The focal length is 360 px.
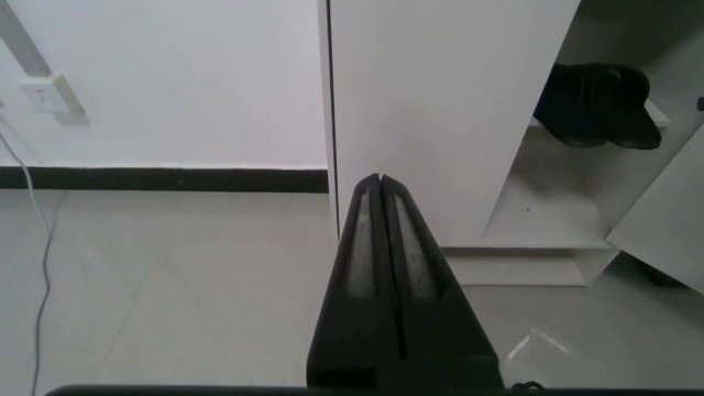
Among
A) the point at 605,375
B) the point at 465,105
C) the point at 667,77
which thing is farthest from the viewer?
the point at 605,375

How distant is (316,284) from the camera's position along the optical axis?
79.5 centimetres

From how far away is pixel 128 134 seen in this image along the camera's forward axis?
85.0 cm

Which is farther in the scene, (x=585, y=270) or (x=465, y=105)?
(x=585, y=270)

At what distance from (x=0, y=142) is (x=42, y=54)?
0.307 m

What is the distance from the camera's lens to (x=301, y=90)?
0.765 meters

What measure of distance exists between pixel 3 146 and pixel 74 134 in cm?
19.9

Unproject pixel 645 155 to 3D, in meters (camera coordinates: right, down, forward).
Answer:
(0.504, -0.079, 0.605)

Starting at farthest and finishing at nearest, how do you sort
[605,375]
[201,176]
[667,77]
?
[201,176]
[605,375]
[667,77]

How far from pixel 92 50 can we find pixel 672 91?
1.050 metres

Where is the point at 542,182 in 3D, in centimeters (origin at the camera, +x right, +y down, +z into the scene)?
(42.2, -4.3, 78.1)

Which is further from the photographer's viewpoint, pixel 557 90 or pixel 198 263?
pixel 198 263

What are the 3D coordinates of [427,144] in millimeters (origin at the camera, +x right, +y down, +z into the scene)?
(109, -81, 509)

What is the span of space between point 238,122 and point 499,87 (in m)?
0.585

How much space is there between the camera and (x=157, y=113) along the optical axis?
2.664ft

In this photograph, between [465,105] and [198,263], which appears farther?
[198,263]

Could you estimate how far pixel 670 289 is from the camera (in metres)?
0.804

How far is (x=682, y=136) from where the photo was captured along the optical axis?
53.3 cm

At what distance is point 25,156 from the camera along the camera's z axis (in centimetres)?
90.1

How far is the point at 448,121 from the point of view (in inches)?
18.99

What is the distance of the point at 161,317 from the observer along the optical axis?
74.6cm

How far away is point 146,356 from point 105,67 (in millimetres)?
597

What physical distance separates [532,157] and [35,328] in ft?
3.724
